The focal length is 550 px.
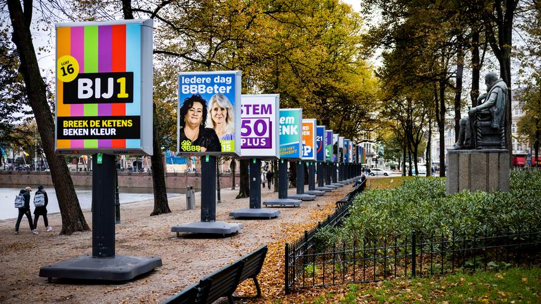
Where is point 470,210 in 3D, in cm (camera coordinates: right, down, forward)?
(426, 125, 1167)

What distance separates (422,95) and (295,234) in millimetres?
31750

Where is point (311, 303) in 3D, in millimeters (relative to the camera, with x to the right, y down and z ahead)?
(639, 2326, 8422)

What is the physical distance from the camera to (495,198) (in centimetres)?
1314

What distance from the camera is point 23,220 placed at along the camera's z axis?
99.9ft

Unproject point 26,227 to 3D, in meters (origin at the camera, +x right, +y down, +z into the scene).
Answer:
(-11.01, 3.38, 24.66)

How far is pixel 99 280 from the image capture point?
34.6ft

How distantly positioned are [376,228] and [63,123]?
22.7ft

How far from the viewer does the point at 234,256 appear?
43.6 ft

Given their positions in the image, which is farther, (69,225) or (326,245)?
(69,225)

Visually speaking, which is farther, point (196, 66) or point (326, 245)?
point (196, 66)

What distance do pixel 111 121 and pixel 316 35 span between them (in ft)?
98.7

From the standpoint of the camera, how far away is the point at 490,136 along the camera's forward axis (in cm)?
1811

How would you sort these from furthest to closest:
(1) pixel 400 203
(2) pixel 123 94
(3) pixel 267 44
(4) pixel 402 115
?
(4) pixel 402 115 > (3) pixel 267 44 > (1) pixel 400 203 > (2) pixel 123 94

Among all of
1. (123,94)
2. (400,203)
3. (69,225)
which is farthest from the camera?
(69,225)

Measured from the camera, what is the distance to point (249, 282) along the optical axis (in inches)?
427

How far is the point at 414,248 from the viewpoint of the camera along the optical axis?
9156 mm

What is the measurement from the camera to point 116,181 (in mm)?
22641

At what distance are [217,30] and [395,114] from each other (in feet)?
114

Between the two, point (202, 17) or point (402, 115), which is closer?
point (202, 17)

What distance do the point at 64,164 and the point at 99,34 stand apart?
884 cm

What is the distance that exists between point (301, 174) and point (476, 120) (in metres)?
16.9

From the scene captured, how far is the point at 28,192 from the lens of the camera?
2267 cm
